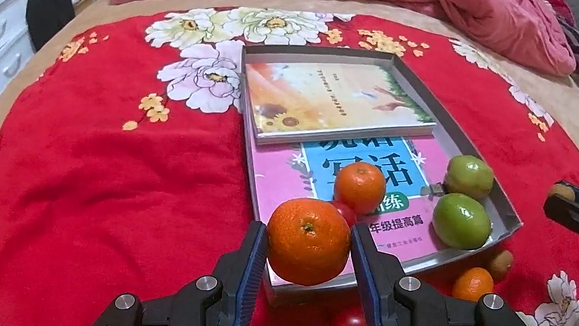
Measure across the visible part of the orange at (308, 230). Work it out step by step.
Real size ≈ 3.7 cm
Opposite edges: (308, 198), (308, 285)
Apparent size = 285 - 198 = 87 px
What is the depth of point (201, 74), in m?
0.32
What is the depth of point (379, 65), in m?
0.39
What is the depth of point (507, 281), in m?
0.19
